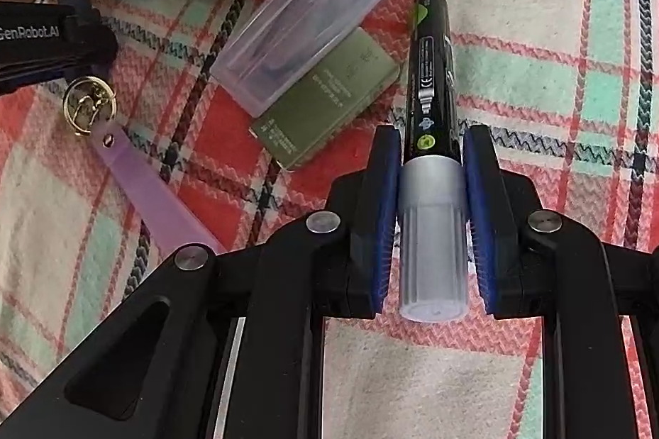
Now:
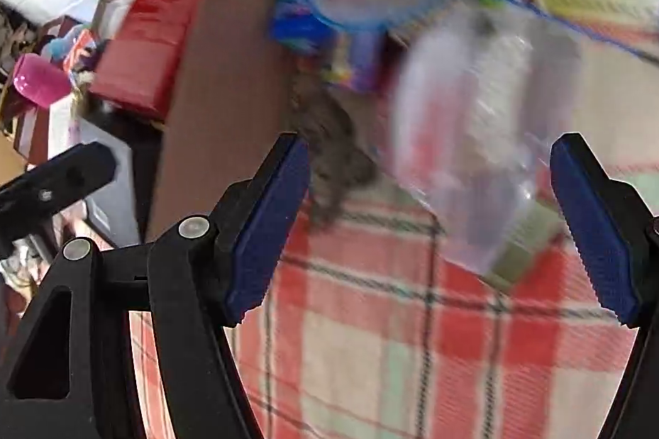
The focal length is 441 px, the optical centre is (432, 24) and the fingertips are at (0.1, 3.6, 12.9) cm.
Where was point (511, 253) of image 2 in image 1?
[313, 89]
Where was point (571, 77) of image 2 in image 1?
out of view
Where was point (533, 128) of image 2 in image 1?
out of view
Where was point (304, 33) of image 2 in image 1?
out of view
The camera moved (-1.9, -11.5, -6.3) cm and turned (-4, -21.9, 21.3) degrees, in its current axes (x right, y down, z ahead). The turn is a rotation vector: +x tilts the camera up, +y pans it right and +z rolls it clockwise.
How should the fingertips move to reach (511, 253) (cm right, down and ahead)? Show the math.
In image 1: (313, 89)
Lens distortion: too large to triangulate
Depth ≈ 23.0 cm
Right of the camera ≈ 4.6 cm
Down from the camera ≈ 13.4 cm
Offset = (right, down, depth) - fingertips = (4.6, 13.4, 23.0) - (0.1, 3.6, 12.9) = (4.5, 9.8, 10.1) cm
Between the fingers? no
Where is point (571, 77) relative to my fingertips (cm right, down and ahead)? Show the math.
In image 1: out of view, so can't triangulate
Depth ≈ 25.8 cm
Right of the camera ≈ 8.5 cm
Down from the camera ≈ 3.2 cm
Offset = (right, down, depth) - fingertips = (8.5, 3.2, 25.8) - (0.1, 3.6, 12.9) = (8.4, -0.4, 12.9) cm
Between the fingers? no
